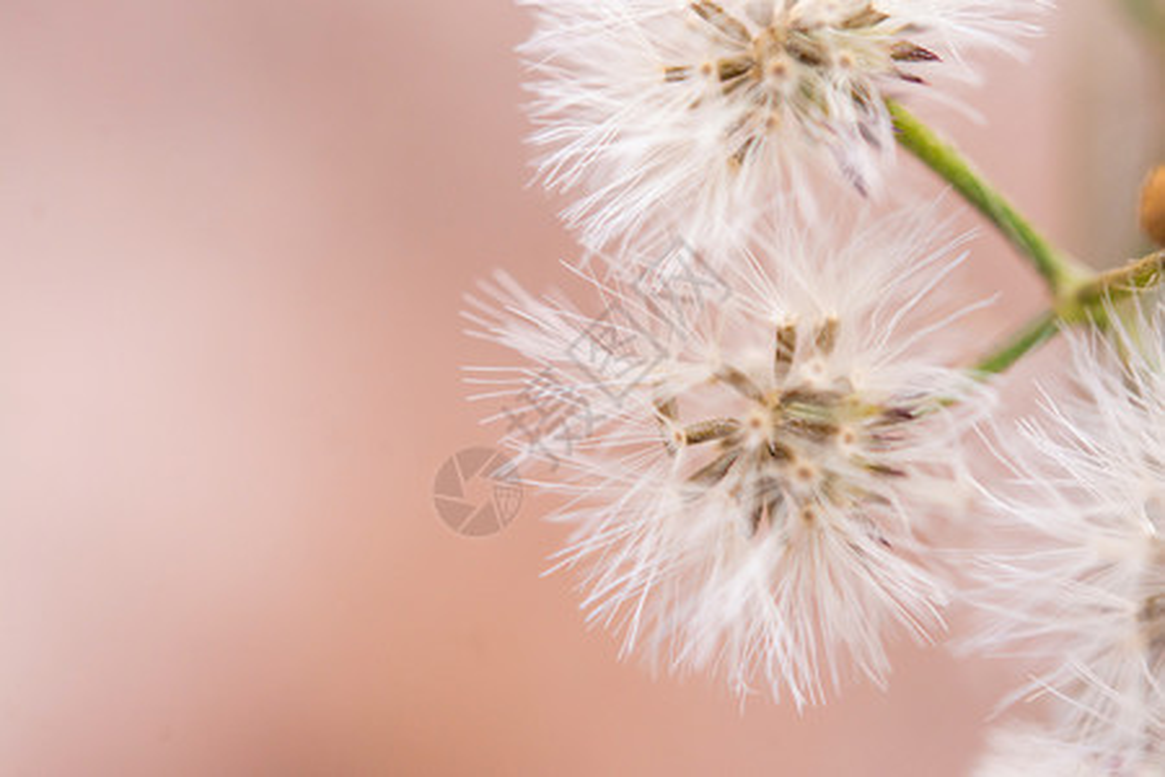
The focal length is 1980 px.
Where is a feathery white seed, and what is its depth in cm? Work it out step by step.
Pixel: (754, 451)
Edge pixels: (500, 281), (930, 628)
Apparent span = √((930 − 500)² + (628 − 281)²) = 553 px
Physical span ≈ 1.4 cm
Depth = focal length × physical span / apparent span = 1980 × 1.4 / 553 = 5.0 cm
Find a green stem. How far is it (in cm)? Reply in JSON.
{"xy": [985, 200], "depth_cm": 5.0}
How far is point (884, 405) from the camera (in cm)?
4.9
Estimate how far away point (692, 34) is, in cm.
5.1
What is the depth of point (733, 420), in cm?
5.0
